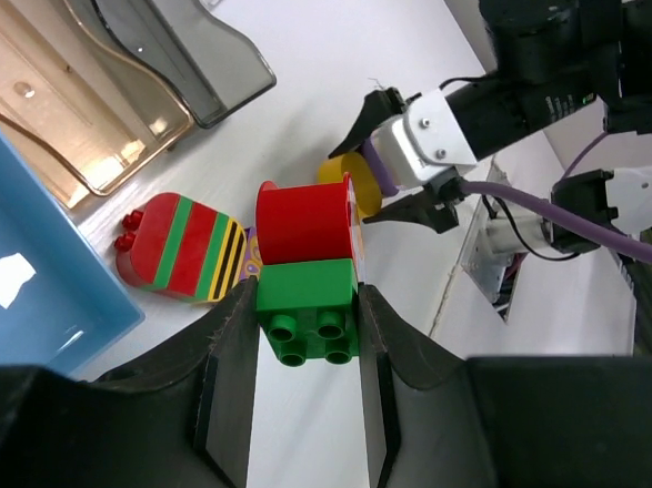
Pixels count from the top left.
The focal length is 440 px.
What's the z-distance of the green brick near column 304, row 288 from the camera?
Roughly 14.0 cm from the viewpoint.

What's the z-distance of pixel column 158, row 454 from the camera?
Roughly 5.9 cm from the viewpoint.

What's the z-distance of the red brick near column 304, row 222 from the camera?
Roughly 14.9 cm from the viewpoint.

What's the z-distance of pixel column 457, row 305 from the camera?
Roughly 53.2 cm from the viewpoint.

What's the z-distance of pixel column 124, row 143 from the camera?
Roughly 30.6 cm from the viewpoint.

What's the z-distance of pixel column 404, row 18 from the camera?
Roughly 56.6 cm from the viewpoint.

